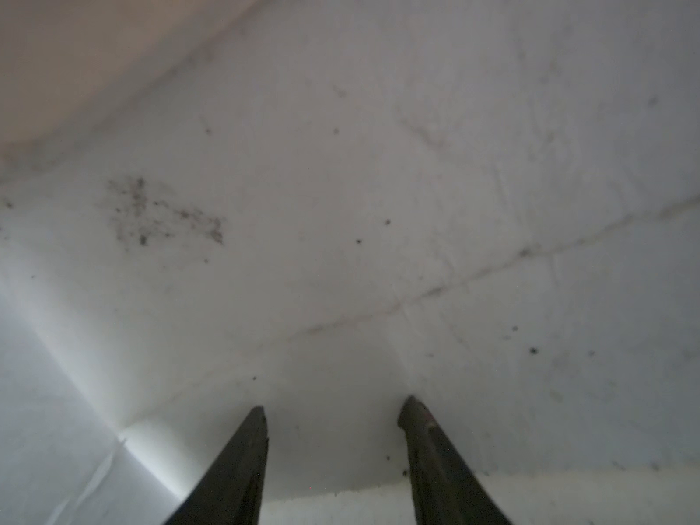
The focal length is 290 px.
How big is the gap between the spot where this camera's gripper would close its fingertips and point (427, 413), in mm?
31

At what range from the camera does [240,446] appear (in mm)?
76

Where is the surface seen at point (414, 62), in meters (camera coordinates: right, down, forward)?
(0.015, -0.043, 0.069)

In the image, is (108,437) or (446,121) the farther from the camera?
(108,437)

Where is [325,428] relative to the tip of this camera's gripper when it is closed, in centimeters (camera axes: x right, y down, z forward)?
(-0.2, 0.5, 0.9)

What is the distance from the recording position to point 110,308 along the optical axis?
9.2cm

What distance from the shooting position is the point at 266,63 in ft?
0.228

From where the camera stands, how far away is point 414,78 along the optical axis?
0.228 feet

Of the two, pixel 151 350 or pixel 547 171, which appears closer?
pixel 547 171

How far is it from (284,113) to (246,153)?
1.4cm

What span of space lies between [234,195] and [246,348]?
0.047 metres

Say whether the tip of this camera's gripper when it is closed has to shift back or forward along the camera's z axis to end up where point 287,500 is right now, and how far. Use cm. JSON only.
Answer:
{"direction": "forward", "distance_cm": 2.0}

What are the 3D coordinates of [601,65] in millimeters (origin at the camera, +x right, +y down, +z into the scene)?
(54, -39, 67)

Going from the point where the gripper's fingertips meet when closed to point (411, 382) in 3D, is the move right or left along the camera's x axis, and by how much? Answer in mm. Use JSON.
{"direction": "right", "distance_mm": 26}

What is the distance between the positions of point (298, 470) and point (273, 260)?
7.9 cm

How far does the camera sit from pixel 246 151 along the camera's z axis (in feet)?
0.249

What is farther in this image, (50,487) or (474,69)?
(50,487)

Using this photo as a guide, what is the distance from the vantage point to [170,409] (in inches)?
4.10

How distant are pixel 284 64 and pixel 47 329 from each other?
11.4cm

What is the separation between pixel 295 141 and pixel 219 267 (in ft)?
0.136

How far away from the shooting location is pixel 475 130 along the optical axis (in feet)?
0.240

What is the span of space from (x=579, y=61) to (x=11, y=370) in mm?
179

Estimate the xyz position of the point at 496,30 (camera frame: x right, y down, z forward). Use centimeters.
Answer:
(3.1, -4.7, 6.6)

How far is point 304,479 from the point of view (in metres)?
0.113

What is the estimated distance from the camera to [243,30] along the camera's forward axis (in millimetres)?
68
